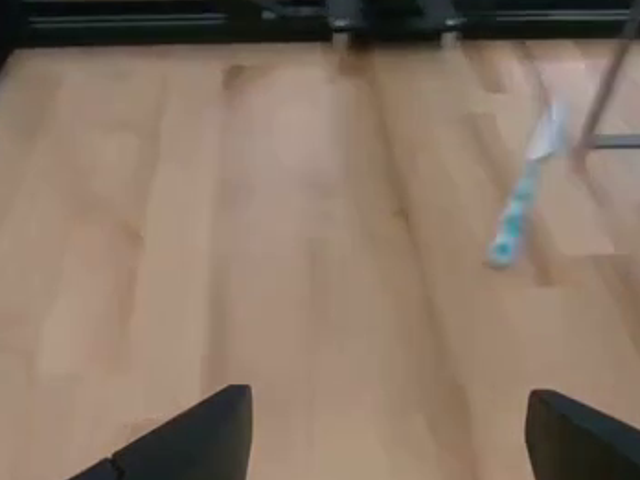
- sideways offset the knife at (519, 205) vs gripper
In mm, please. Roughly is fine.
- It's 112 millimetres to the right.
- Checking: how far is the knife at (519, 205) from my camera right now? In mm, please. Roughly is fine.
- It's about 423 millimetres away.
